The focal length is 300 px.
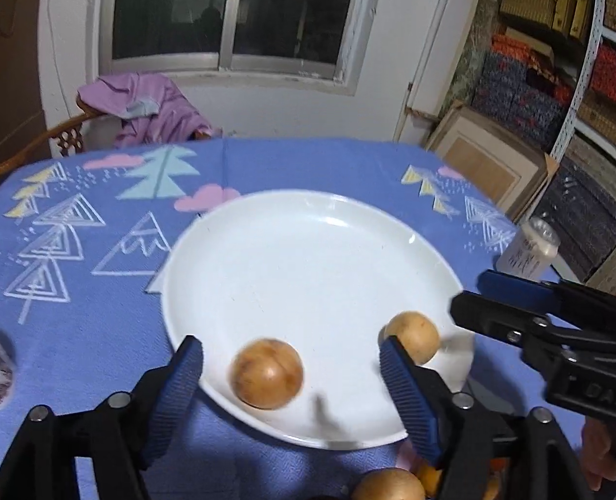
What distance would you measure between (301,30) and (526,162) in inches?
43.79

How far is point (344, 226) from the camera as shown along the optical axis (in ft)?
1.049

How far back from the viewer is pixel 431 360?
0.218 meters

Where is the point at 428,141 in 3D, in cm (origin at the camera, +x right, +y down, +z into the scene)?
(63.7, -57.3, 142.2)

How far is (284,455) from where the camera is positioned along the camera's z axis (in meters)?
0.155

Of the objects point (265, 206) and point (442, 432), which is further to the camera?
point (265, 206)

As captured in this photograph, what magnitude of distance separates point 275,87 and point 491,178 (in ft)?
3.270

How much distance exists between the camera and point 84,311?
0.195 m

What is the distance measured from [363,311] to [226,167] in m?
0.266

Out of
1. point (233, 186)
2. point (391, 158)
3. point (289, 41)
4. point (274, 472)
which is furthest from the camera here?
point (289, 41)

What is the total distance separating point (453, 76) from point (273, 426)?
1675 mm

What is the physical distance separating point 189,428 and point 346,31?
4.936 ft

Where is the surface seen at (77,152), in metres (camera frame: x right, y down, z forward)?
(-0.765, -0.342, 0.753)

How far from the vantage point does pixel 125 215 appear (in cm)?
28.7

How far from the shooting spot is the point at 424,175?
1.648 ft

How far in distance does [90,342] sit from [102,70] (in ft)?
4.347

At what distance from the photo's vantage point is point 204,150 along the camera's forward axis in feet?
1.343

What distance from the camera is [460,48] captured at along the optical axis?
3.663 feet

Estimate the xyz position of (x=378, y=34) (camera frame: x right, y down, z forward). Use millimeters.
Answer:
(329, -962, 1064)

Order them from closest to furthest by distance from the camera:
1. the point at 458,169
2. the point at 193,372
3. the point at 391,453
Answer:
the point at 193,372, the point at 391,453, the point at 458,169

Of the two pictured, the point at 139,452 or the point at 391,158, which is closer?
the point at 139,452

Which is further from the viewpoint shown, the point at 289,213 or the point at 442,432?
the point at 289,213

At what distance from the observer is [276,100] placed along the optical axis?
46.24 inches
